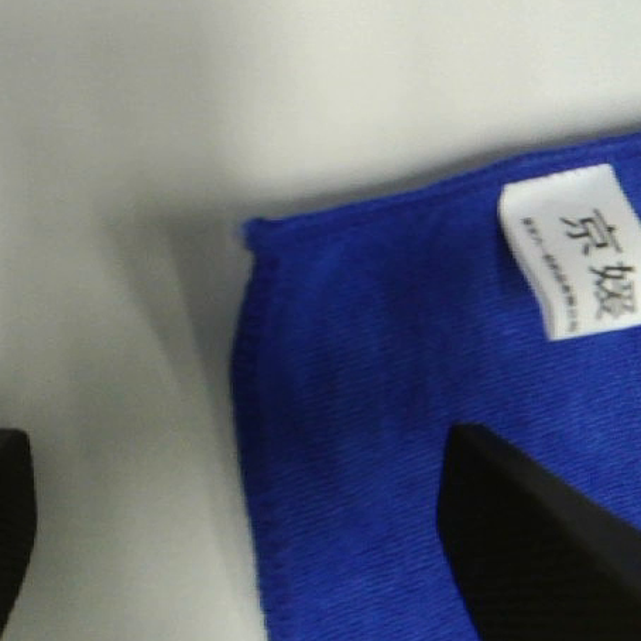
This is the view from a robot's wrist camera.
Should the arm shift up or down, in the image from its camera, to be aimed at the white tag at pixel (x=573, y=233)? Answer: up
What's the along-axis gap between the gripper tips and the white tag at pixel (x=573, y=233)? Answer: 0.029 metres
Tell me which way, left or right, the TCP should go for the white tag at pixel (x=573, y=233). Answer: right
